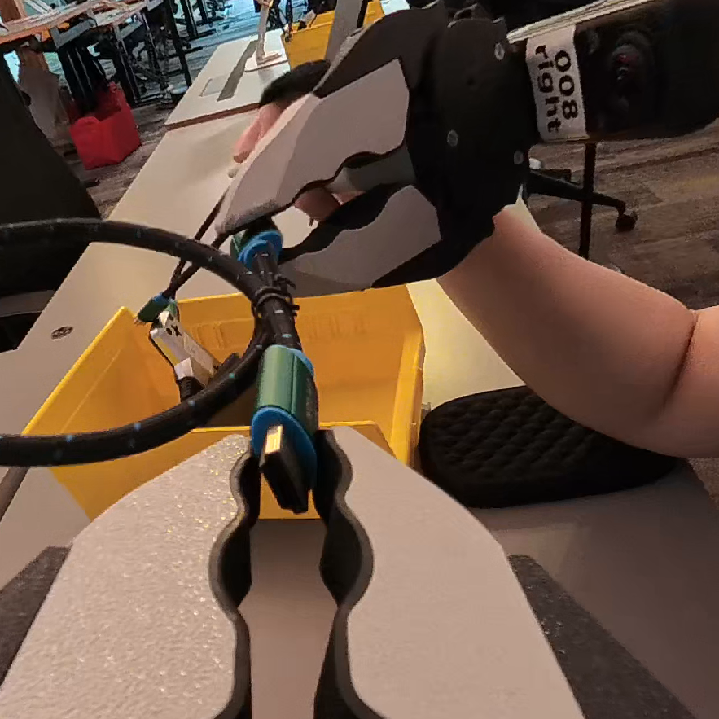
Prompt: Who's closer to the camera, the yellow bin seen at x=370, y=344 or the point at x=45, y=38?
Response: the yellow bin seen at x=370, y=344

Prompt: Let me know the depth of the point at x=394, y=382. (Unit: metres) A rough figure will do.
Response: 0.65 m

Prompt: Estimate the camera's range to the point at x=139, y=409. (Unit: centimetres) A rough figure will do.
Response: 65 cm

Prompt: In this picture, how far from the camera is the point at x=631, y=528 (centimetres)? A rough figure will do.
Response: 45 cm

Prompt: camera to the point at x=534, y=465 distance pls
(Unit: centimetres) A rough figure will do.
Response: 49 cm

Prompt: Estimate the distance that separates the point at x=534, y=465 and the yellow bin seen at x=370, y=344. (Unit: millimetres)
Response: 207 mm

